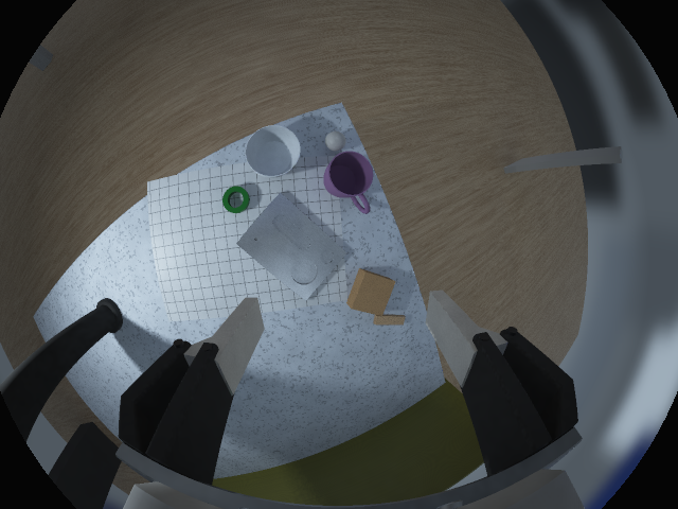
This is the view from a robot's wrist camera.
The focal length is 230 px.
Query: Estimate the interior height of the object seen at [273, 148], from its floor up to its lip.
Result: roughly 0.051 meters
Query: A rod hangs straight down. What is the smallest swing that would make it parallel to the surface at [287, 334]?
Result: roughly 90°
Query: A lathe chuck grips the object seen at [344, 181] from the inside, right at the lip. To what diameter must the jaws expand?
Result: roughly 0.080 meters
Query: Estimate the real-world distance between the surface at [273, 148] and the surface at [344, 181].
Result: roughly 0.165 meters
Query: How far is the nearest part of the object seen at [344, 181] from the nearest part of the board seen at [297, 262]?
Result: roughly 0.066 meters
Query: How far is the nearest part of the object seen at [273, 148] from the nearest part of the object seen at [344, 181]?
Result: roughly 0.055 meters
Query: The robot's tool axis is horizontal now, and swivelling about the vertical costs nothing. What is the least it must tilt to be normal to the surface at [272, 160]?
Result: roughly 90°
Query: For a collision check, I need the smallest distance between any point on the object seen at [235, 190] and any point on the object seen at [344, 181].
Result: roughly 0.151 meters
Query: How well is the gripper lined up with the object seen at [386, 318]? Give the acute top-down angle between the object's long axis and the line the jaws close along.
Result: roughly 12°
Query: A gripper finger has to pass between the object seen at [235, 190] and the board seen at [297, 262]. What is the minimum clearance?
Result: roughly 0.030 meters
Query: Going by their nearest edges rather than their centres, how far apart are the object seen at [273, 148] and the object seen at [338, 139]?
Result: roughly 0.061 meters
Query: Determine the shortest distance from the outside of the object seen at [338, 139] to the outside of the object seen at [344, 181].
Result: roughly 0.023 meters
